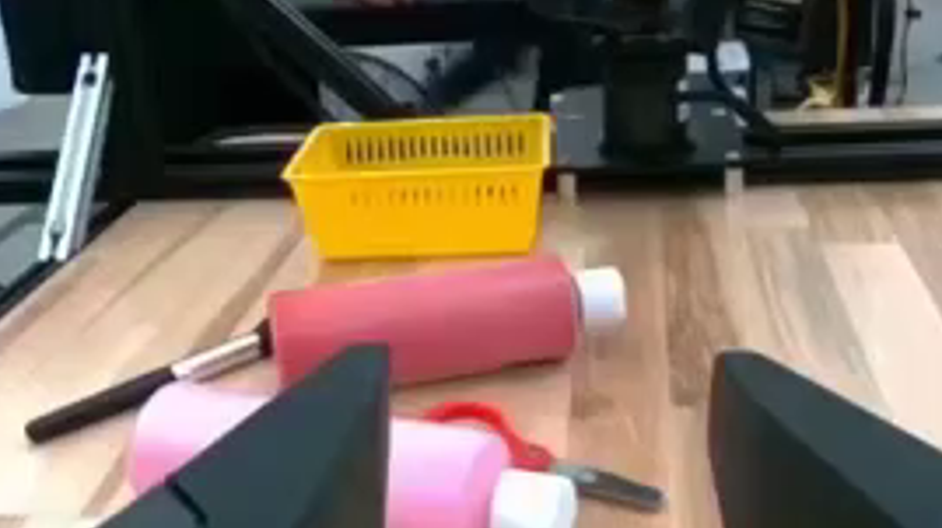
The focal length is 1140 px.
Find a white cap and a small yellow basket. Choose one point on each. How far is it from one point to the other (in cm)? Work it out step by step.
White cap: pixel (534, 494), depth ≈ 37.7 cm
Small yellow basket: pixel (418, 190), depth ≈ 65.4 cm
Difference in the image plane ≈ 11.3 cm
Depth difference = 65.4 - 37.7 = 27.7 cm
Straight-line distance = √(difference in the image plane² + depth difference²) = √(11.3² + 27.7²) = 29.9 cm
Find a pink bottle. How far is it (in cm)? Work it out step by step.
Position in the image: (463, 319)
Edge pixels: (276, 347), (626, 298)
Span in pixels = √((626 - 276)² + (347 - 298)²) = 353 px
Real span ≈ 16.3 cm
Depth = focal length × real span / span in pixels = 1140 × 16.3 / 353 = 52.6 cm
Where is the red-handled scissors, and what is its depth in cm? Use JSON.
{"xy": [628, 494], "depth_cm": 42.3}
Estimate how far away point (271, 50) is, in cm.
82.3
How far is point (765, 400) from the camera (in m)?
0.09
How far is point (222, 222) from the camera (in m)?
0.76
